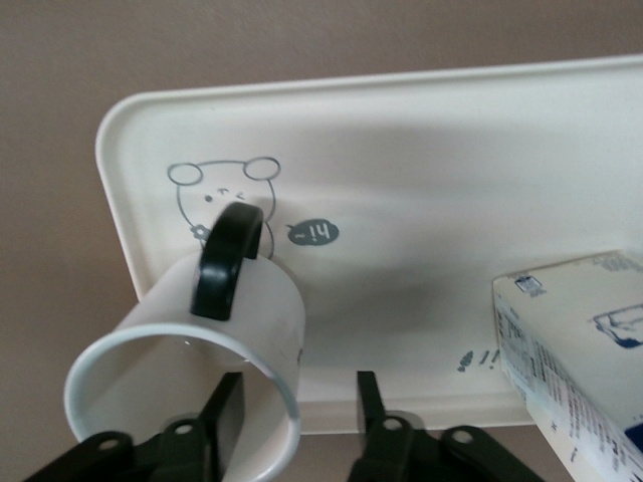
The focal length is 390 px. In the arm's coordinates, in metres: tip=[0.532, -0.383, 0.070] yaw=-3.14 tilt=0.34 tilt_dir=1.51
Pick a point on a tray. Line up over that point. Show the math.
Tray: at (422, 171)
Spot straight below the gripper: (300, 392)
Error right in the image ≈ 0.062 m
Error up in the image ≈ 0.074 m
Image right, in the arm's axes = (cos(yaw), sin(yaw)) = (cos(-3.14), sin(-3.14)) = (-1.000, -0.002)
Image up, in the arm's axes = (-sin(yaw), cos(yaw)) = (0.002, -1.000)
Move = error right × image right + error up × image up = 0.062 × (-1.000, -0.002) + 0.074 × (0.002, -1.000) = (-0.062, -0.074) m
Goal = tip + move = (0.532, -0.383) + (-0.062, -0.074) = (0.470, -0.457) m
Distance to move = √((-0.062)² + (-0.074)²) = 0.097 m
Lined up before the move (within 0.02 m)? 0.097 ≥ 0.02, so no
